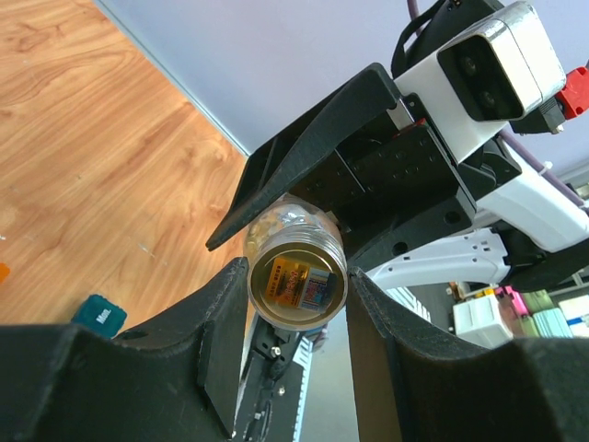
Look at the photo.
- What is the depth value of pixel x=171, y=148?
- 0.529 m
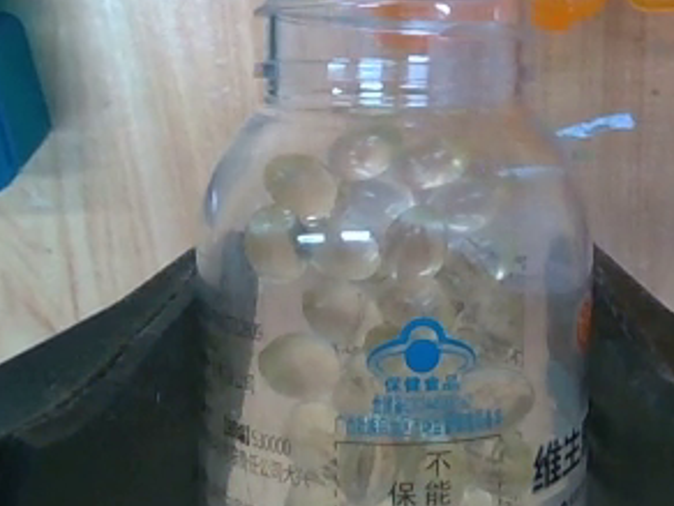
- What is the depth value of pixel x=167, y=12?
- 0.165 m
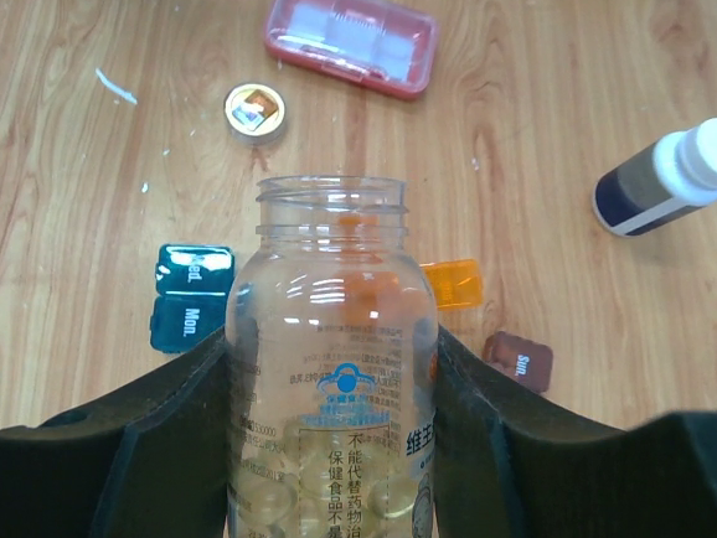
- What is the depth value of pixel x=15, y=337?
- 0.253 m
